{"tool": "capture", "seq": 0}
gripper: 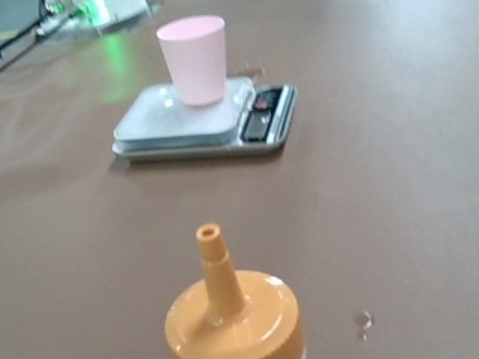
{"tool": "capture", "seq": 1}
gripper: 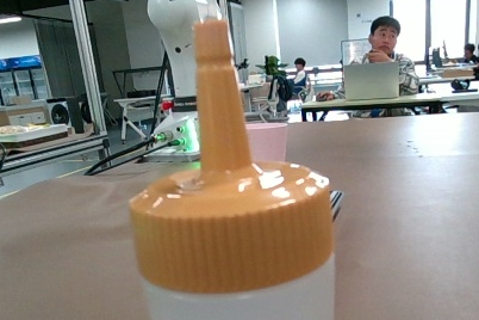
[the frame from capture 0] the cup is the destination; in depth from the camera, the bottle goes farther
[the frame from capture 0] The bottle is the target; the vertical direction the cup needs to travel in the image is down.
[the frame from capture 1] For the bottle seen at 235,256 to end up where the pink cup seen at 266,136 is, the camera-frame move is 0.2 cm right, 11.1 cm up and 47.9 cm forward.
